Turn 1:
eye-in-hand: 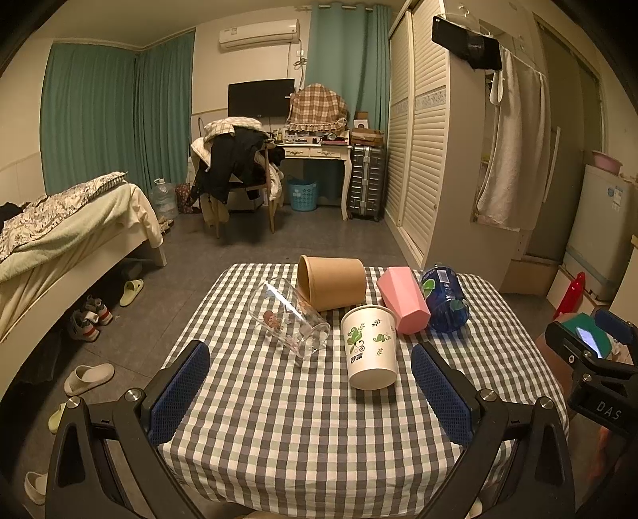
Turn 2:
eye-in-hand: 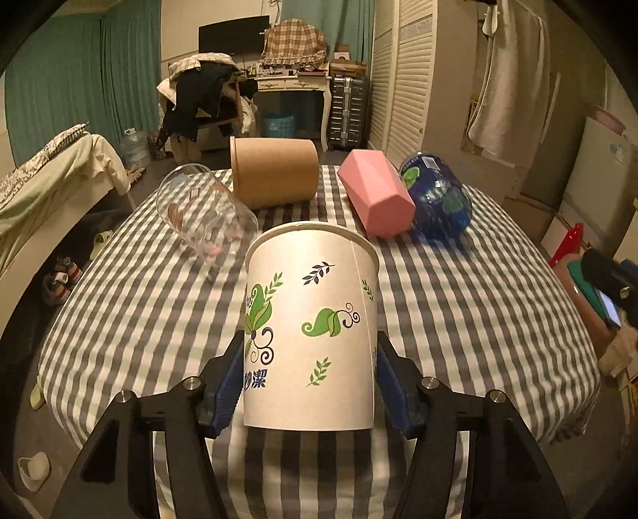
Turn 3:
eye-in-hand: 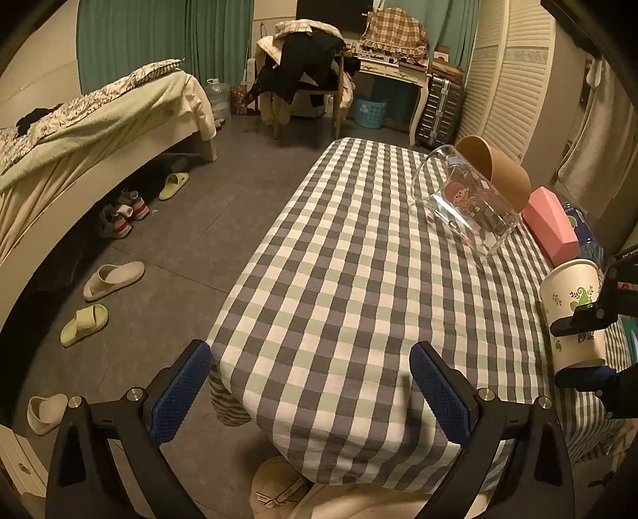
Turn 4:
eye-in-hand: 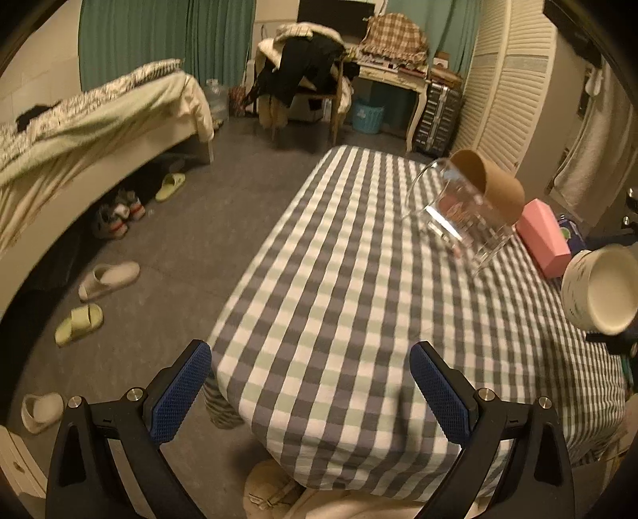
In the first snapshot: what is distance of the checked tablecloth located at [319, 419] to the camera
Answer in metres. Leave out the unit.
0.226

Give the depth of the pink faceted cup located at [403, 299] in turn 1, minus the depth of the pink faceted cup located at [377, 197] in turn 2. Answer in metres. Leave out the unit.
0.123

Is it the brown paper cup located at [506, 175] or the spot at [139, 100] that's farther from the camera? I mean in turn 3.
spot at [139, 100]

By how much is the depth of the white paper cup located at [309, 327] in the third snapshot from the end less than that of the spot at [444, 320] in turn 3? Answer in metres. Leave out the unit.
0.061

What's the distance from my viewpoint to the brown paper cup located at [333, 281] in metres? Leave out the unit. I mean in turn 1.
0.340

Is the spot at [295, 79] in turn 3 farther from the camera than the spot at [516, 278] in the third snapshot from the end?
Yes

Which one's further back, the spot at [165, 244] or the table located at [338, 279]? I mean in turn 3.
spot at [165, 244]

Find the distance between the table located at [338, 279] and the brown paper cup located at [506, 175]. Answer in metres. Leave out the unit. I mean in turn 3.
0.222

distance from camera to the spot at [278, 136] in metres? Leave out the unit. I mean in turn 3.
1.613

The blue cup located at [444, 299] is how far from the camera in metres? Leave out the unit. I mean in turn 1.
0.310

